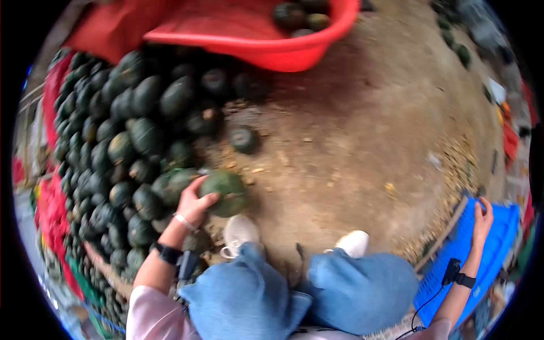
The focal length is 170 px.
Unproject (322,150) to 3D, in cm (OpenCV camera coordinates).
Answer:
(12.5, -4.4, 48.3)

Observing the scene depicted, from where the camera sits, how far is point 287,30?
38.0cm

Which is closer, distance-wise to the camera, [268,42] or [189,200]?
[268,42]

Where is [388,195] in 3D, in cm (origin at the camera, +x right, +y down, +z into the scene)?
(36.3, 9.5, 49.3)

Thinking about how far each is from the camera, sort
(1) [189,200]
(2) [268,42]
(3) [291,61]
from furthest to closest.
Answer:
(3) [291,61]
(1) [189,200]
(2) [268,42]

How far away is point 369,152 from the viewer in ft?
1.580

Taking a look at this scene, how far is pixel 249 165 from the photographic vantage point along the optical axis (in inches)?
19.39

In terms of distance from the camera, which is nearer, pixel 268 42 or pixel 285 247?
pixel 268 42

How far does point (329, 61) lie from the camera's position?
444 mm

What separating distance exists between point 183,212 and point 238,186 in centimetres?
13.3

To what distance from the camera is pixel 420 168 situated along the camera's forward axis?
48.1 cm

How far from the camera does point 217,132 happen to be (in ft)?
1.592

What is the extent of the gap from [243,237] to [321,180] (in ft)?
0.926

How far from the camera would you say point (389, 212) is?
502 millimetres

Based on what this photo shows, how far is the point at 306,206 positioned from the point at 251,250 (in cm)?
20.3

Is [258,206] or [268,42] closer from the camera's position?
[268,42]

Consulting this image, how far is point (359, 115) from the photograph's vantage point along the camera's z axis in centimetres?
46.8

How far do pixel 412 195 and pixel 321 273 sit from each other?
51.3cm

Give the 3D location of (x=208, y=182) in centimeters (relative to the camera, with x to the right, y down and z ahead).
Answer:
(-14.8, 3.4, 34.6)

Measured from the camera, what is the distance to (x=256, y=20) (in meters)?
0.346

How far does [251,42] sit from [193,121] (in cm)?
25.2

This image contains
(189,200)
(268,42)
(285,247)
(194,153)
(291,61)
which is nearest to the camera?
(268,42)

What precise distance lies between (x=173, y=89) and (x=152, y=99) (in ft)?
0.216
